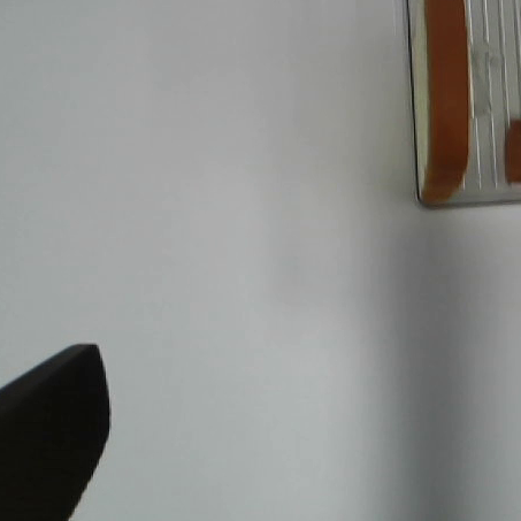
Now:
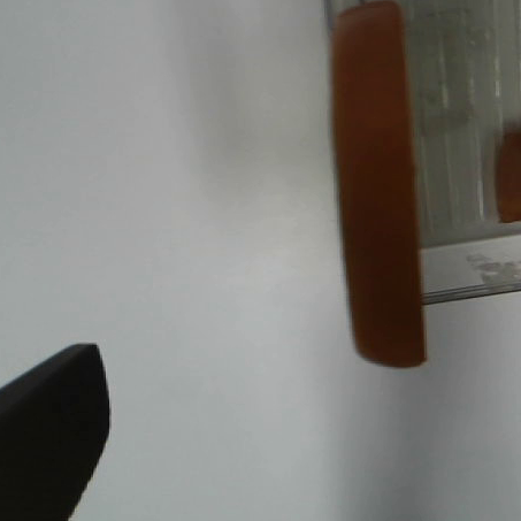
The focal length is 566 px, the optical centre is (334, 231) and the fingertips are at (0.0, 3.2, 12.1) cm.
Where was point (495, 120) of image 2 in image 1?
[504, 115]
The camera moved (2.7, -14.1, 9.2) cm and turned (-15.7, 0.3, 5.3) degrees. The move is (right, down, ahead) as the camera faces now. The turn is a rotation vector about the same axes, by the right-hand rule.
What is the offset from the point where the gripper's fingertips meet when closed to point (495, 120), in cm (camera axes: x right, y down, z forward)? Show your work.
Same point in image 1: (504, 115)
Lens distortion: small
Corrected for the turn = (504, 115) rotated by (15.7, -0.3, -5.3) degrees = (498, -78)
Shift in y = -78 − 120 = -198 px
Pixels from centre = -78 − 231 = -309 px
Depth = (focal length × move down − pixels from centre × move ahead) / shift = (566 × (-14.1) − (-309) × 9.2) / (-198) = (-7980.6 − (-2842.8)) / (-198) = -5137.8 / (-198) = 25.9 cm
Right of the camera = (x − centre x) × depth / focal length = (495 − 334) × 25.9 / 566 = 7.4 cm
Down from the camera = (y − centre y) × depth / focal length = (120 − 231) × 25.9 / 566 = -5.1 cm
Offset = (right, down, depth) − fingertips = (7.4, -5.1, 25.9) − (0.0, 3.2, 12.1) = (7.4, -8.3, 13.8) cm
Is that point where the fingertips would close? no
